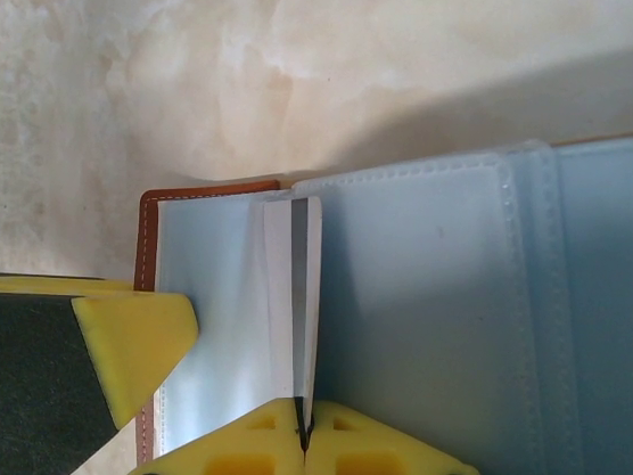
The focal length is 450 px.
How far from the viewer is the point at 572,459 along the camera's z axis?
0.230ft

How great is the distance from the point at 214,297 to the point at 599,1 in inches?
4.42

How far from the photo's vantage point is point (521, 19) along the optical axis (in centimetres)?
8.0

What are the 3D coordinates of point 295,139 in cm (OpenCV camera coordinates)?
(-0.6, -2.5, 11.8)

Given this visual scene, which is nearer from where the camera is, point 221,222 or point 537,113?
point 537,113

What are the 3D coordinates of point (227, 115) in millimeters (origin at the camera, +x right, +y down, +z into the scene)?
(-27, -37, 136)

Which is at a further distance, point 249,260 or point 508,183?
point 249,260

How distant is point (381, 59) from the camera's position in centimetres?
9.9

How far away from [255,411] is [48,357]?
5.6 centimetres

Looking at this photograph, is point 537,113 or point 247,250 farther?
point 247,250

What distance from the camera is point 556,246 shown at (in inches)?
2.78

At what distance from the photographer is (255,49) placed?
0.126 m

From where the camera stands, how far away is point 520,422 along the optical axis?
74 millimetres

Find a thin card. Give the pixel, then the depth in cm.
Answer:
(295,299), 10.1 cm

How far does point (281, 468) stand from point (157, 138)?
0.434ft

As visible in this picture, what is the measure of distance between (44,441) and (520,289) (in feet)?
0.360

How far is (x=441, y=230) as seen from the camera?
8.2 cm

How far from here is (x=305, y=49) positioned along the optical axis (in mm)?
113
